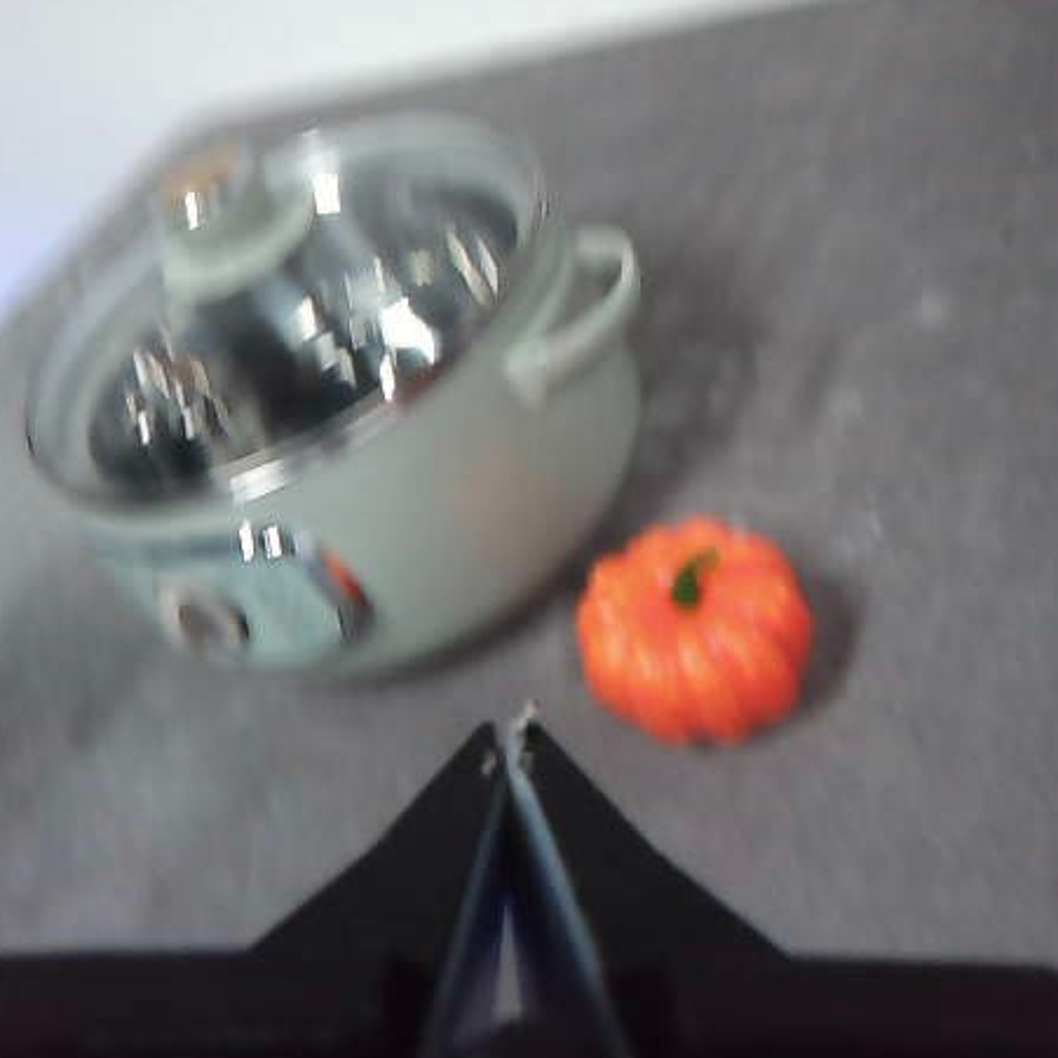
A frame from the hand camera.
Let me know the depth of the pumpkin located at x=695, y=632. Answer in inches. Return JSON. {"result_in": 14.0}
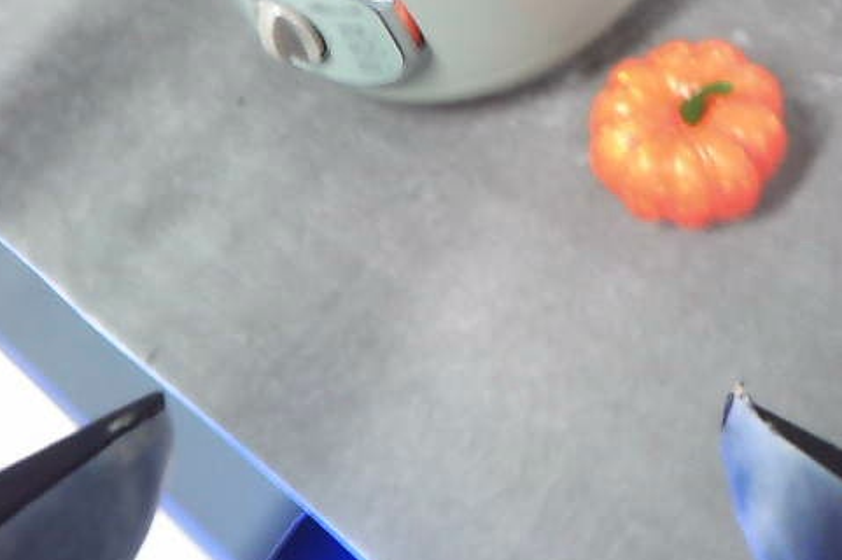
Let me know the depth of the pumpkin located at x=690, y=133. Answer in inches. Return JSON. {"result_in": 12.9}
